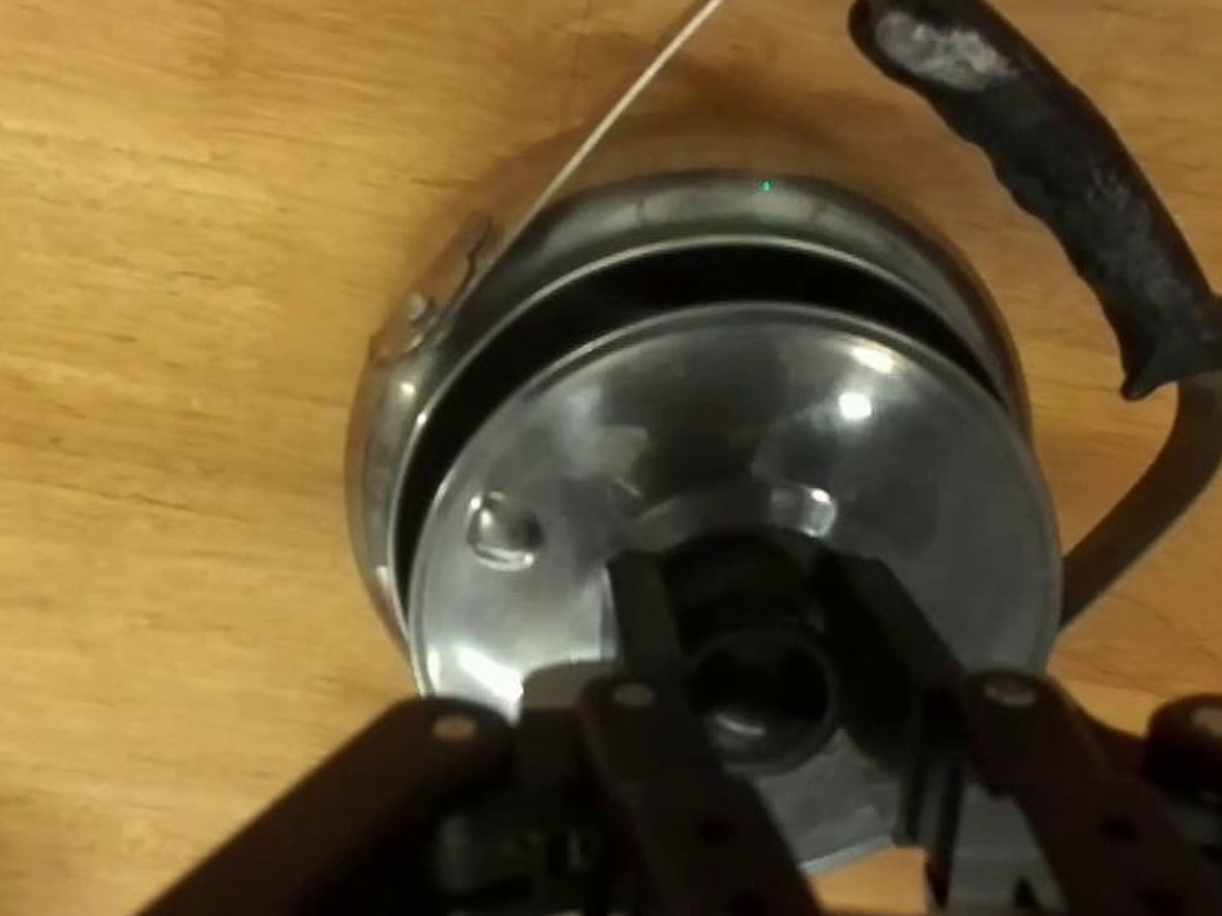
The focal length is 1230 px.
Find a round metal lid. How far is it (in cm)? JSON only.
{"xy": [751, 412], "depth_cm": 16.7}
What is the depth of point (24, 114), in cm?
22.2
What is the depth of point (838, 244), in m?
0.17
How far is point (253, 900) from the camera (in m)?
0.09
